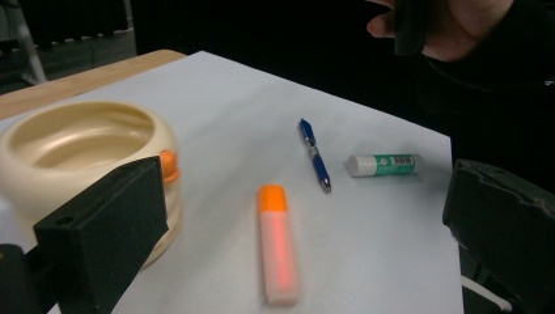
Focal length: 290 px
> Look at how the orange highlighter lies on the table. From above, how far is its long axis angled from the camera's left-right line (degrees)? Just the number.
84
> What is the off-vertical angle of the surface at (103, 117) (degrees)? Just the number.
2
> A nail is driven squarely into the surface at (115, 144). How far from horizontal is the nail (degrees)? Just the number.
20
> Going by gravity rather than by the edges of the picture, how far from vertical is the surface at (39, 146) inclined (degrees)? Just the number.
7
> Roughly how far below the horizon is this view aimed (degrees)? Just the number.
37
